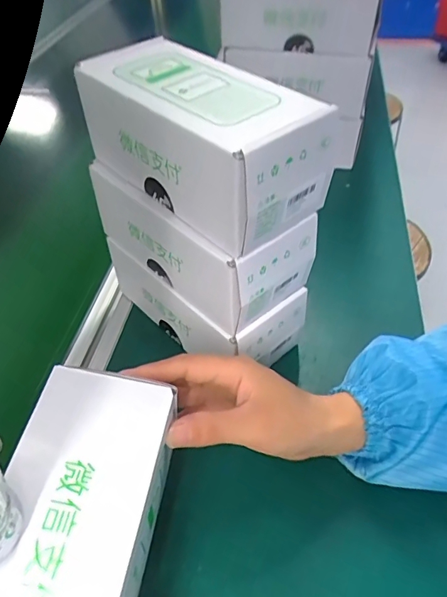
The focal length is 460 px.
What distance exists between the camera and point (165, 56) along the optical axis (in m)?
0.352

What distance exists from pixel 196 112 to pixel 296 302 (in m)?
0.179

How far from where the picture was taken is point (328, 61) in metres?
0.733

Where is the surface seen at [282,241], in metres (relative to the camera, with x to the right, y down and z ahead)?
(0.041, -0.040, 0.324)

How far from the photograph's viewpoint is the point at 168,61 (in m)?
0.344

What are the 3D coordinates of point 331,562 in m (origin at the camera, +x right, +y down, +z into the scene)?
(0.074, 0.181, 0.318)

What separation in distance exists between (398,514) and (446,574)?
4.4cm

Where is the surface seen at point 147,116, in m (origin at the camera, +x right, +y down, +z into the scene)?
(-0.049, -0.118, 0.299)

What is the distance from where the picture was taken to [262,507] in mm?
336

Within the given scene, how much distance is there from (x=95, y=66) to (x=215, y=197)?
14.6cm

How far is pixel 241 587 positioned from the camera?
0.305 meters

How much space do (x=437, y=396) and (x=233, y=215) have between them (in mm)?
191

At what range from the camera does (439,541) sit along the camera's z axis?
322 millimetres

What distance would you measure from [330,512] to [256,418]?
0.102 m

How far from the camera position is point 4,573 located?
210 mm

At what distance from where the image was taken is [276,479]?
34.5 cm

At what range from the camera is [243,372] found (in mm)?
314

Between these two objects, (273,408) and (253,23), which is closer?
(273,408)

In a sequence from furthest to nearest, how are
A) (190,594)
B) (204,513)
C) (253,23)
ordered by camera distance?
(253,23), (204,513), (190,594)

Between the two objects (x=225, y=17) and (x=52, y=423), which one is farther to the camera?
(x=225, y=17)

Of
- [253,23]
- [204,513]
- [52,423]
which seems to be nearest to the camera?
[52,423]

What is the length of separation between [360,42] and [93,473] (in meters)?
0.627

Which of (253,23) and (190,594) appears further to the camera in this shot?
(253,23)
